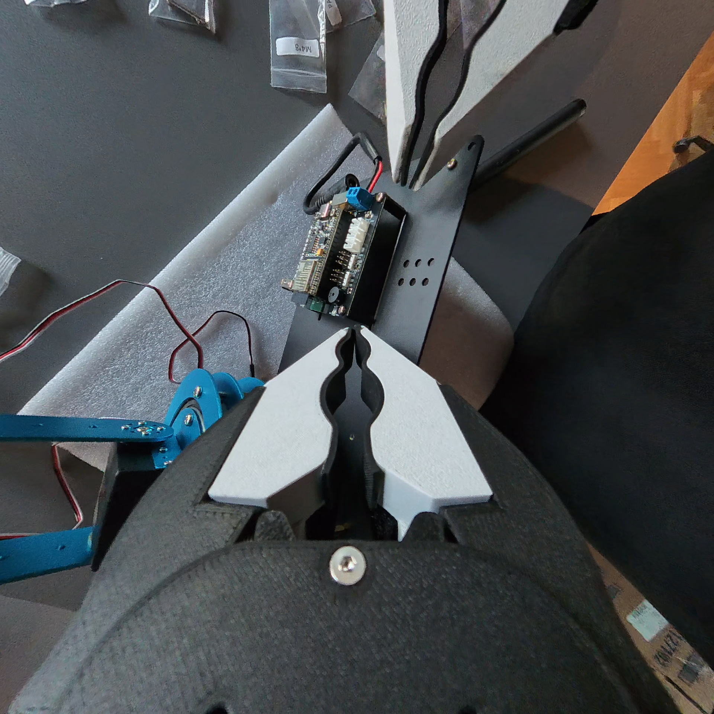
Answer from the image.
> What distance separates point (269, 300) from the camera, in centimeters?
23.5 cm
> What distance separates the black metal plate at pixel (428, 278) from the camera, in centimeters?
14.5 cm
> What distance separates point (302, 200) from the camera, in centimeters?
23.2 cm
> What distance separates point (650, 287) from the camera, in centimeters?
20.5 cm
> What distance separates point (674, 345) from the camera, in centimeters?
18.4 cm
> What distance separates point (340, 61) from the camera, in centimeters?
22.5 cm
